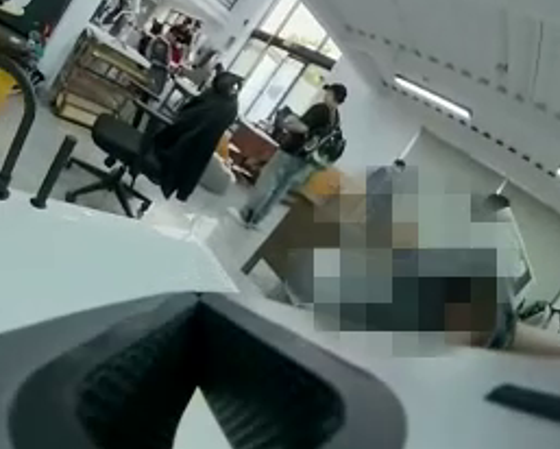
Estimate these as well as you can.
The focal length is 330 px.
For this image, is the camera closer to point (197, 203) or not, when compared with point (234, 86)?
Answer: no
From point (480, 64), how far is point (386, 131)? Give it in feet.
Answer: around 6.8 ft
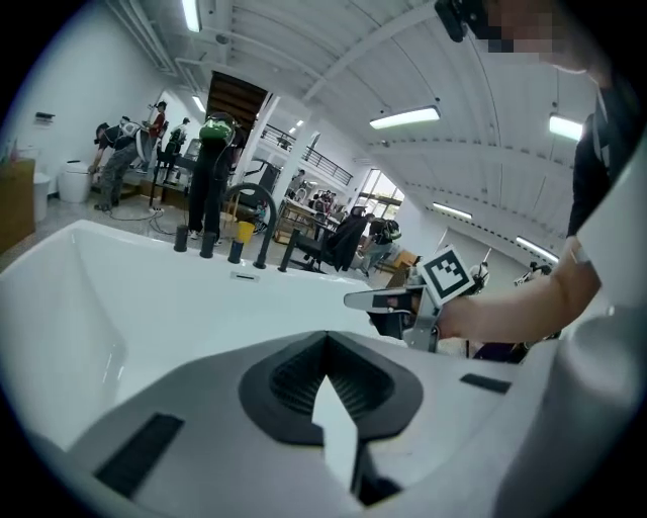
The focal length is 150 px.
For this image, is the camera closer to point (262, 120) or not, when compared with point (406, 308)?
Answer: no
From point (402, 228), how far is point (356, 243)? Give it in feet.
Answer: around 13.1 ft
